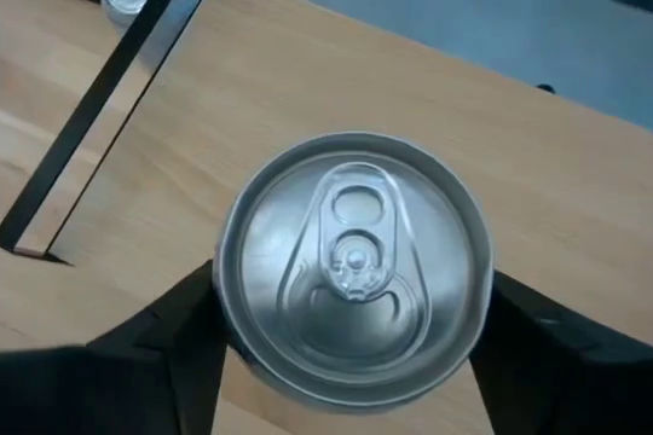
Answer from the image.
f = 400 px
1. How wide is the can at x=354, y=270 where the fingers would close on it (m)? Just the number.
0.057
